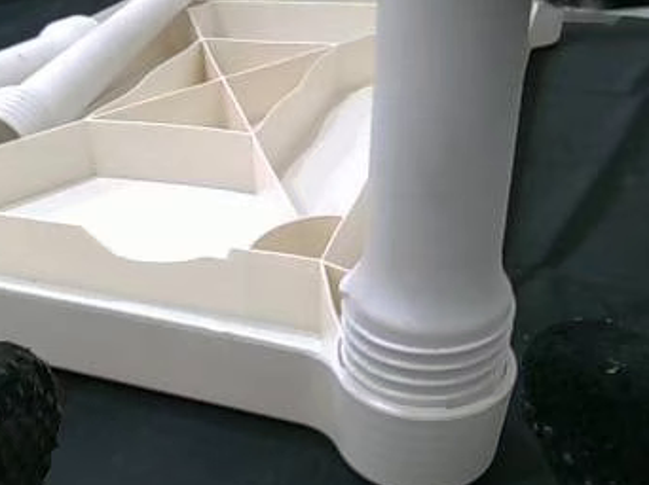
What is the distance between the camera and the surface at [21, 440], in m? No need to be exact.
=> It's 0.08 metres away.
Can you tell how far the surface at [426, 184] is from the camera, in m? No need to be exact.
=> 0.18 metres.
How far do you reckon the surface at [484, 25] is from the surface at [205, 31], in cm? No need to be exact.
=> Around 48 centimetres, point to point.
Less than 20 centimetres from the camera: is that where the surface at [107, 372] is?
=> No.
